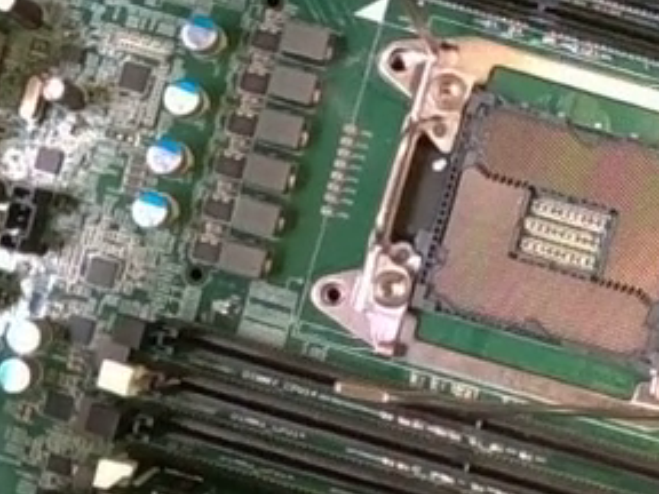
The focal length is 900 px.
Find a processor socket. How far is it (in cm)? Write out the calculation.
Pixel: (561, 227)
Edges: (536, 336), (591, 134)
Size in the image = √((591 - 536)² + (336 - 134)²) = 209 px
True size ≈ 4.8 cm
Depth = focal length × true size / size in the image = 900 × 4.8 / 209 = 20.7 cm
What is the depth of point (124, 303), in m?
0.214
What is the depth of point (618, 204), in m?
0.208
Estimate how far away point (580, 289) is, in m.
0.208
